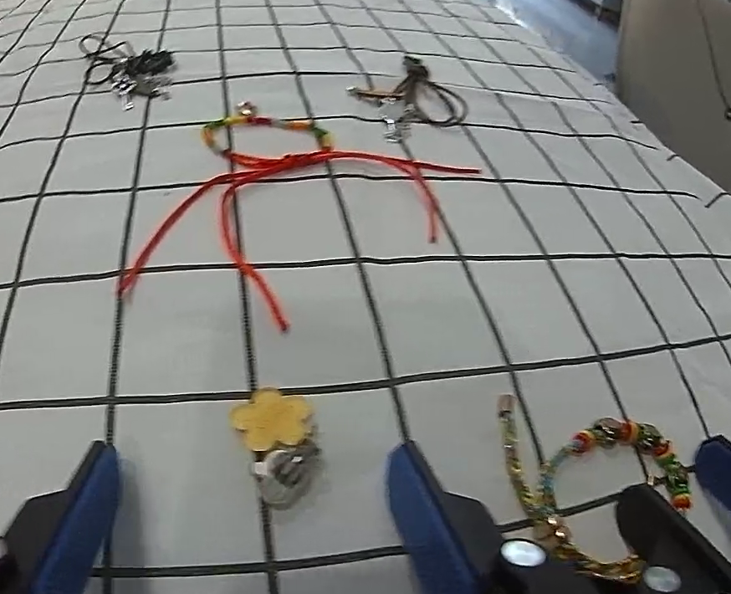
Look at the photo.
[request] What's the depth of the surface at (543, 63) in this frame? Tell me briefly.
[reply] Roughly 347mm.
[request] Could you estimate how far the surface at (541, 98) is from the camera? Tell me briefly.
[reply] 299mm or so.
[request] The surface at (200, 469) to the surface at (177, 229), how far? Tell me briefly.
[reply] Best guess: 89mm.
